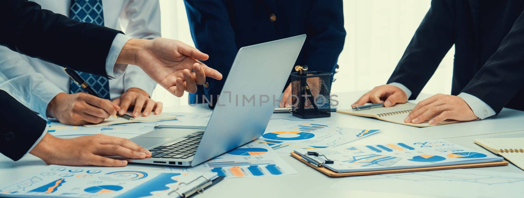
Camera distance of the printed chart document @ column 398, row 156? Use a full sentence.
Answer: In this image, the depth of the printed chart document @ column 398, row 156 is roughly 90.8 centimeters.
Camera distance of pixel column 449, row 163? Use a full sentence.
Answer: In this image, the depth of pixel column 449, row 163 is roughly 87.4 centimeters.
Camera distance of the wooden clipboard @ column 398, row 171? Use a full sentence.
Answer: In this image, the depth of the wooden clipboard @ column 398, row 171 is roughly 85.7 centimeters.
Camera distance of the spiral notebook @ column 391, row 114? Use a full sentence.
Answer: In this image, the depth of the spiral notebook @ column 391, row 114 is roughly 128.4 centimeters.
Camera distance of the laptop? Use a full sentence.
Answer: In this image, the depth of the laptop is roughly 88.9 centimeters.
Camera distance of pixel column 417, row 54? Use a full sentence.
Answer: In this image, the depth of pixel column 417, row 54 is roughly 150.2 centimeters.
How far back from the lens is pixel column 316, row 30? Use a full sentence.
Answer: The range from the camera to pixel column 316, row 30 is 162.0 centimeters.
